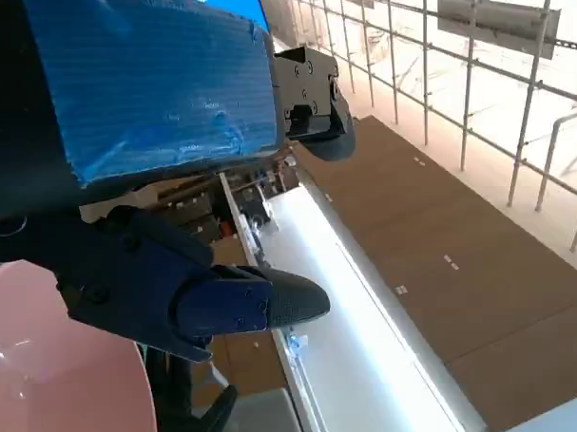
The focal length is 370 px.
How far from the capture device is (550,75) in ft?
7.872

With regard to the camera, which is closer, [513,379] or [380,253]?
[513,379]

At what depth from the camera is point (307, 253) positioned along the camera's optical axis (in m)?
2.967

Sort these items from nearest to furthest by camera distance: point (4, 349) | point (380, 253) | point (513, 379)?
1. point (4, 349)
2. point (513, 379)
3. point (380, 253)

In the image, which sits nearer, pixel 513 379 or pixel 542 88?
pixel 513 379

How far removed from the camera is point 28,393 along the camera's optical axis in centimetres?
30.4

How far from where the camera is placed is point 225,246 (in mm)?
2783

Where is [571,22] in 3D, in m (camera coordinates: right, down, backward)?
(1.650, -1.130, -2.189)

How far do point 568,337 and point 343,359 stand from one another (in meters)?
1.109

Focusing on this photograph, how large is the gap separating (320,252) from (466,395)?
1514mm

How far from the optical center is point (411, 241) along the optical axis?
2.294m

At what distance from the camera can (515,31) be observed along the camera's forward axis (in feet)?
8.063

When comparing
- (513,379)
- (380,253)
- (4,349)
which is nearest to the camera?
(4,349)

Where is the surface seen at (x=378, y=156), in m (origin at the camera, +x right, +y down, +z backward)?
(0.739, -0.491, -3.069)

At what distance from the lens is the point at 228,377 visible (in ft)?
6.293

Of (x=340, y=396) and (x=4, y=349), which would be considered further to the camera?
(x=340, y=396)

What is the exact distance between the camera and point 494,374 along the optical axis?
159.5cm

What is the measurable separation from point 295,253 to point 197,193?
1.133 metres

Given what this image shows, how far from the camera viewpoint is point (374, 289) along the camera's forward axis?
90.62 inches

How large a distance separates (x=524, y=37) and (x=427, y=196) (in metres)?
1.182

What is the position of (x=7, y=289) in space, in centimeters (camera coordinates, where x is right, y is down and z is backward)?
(-19.3, 5.0, -25.0)

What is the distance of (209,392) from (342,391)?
0.744 m

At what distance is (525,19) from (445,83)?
84.7 centimetres
